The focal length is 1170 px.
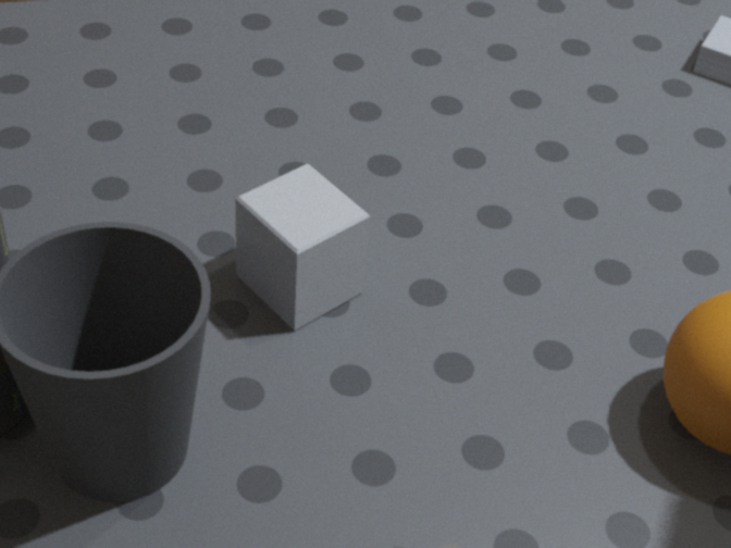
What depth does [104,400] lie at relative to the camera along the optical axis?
0.388m

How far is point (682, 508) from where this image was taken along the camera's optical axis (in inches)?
18.11

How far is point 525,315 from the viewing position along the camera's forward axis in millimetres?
529

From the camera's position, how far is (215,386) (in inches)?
19.22

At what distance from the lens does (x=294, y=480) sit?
458 mm

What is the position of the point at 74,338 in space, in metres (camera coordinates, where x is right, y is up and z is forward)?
(-0.111, -0.025, 0.450)

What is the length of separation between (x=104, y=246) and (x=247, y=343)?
9.6 cm

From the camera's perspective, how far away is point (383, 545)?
44.0cm

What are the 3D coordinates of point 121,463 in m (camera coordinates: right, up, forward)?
(-0.088, -0.068, 0.422)

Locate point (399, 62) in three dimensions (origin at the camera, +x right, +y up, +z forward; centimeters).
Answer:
(1.9, 12.0, 66.2)

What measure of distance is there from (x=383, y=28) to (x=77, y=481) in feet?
1.157

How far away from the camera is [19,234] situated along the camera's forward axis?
0.544m

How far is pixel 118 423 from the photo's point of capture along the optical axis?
1.314ft

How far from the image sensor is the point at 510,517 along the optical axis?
0.452 m

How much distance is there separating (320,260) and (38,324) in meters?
0.120
